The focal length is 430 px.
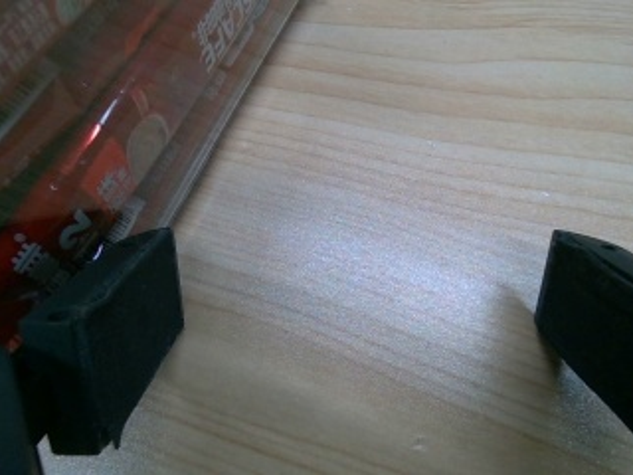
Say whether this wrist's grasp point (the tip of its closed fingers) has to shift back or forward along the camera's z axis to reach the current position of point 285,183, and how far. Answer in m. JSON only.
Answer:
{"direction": "forward", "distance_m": 0.035}

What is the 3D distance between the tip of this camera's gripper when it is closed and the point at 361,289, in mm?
20

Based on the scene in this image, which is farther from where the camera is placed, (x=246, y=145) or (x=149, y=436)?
(x=246, y=145)

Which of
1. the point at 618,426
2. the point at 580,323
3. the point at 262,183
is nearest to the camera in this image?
the point at 580,323

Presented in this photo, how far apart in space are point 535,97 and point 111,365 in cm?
15.7

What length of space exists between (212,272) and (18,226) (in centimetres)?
5.4

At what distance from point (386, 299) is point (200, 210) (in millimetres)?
69

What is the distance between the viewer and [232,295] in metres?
0.133

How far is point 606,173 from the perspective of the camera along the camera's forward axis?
0.138 meters

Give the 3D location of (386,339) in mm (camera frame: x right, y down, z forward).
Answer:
(20, 29, 123)

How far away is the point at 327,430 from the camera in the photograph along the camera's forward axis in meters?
0.115

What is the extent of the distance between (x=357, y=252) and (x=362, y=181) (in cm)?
2.6

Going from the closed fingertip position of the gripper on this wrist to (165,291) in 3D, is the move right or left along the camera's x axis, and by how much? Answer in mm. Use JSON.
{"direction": "left", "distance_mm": 42}

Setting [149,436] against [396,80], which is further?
[396,80]

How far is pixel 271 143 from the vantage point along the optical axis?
0.155 m

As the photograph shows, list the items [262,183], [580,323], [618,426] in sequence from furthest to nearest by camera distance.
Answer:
1. [262,183]
2. [618,426]
3. [580,323]

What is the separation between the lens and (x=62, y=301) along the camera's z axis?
0.219ft

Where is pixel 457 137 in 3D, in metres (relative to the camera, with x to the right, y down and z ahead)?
(0.049, -0.035, 0.149)

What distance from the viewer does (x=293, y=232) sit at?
0.139 metres

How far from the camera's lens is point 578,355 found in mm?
84

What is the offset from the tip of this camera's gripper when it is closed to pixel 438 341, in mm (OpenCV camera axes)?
(24, 23, 9)

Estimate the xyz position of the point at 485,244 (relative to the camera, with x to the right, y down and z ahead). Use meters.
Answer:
(0.052, 0.002, 0.132)

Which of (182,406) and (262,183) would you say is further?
(262,183)

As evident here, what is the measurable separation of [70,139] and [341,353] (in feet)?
0.296

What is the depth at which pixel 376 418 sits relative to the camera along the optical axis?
0.115m

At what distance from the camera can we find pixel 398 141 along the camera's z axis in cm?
15.0

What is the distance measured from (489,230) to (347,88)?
0.075 m
